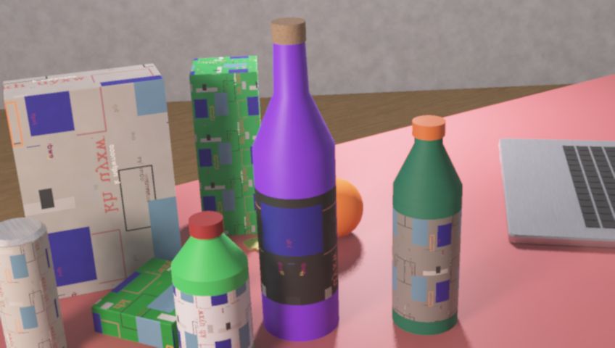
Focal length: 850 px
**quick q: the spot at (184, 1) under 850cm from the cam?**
yes

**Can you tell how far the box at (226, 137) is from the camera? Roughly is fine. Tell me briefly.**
From the viewpoint of this photo, the box at (226, 137) is 97cm away.

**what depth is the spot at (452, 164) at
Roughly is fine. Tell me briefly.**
The distance between the lens and the spot at (452, 164) is 77cm.

